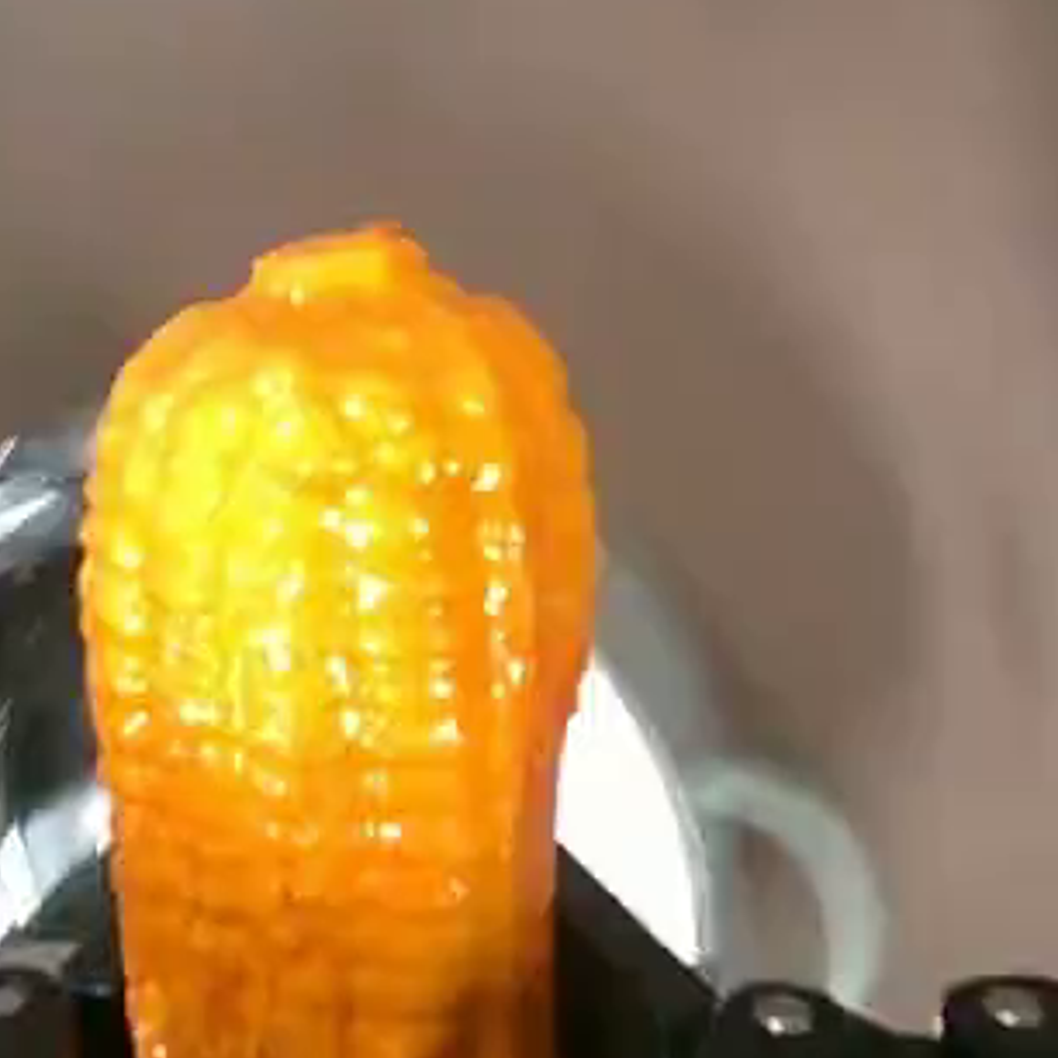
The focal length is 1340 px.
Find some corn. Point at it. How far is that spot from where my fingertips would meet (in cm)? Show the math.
Where the fingertips would meet: pixel (387, 869), depth ≈ 15.6 cm
Corn: pixel (337, 575), depth ≈ 9.6 cm
Ahead = object depth - fingertip depth = 9.6 - 15.6 = -6.0 cm
Right of the fingertips ≈ 0.0 cm
Down from the fingertips ≈ -4.2 cm
Distance = √(ahead² + right² + down²) = √((-6.0)² + 0.0² + (-4.2)²) = 7.3 cm
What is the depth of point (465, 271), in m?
0.421
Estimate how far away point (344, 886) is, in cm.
9.9
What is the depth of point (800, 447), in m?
0.407
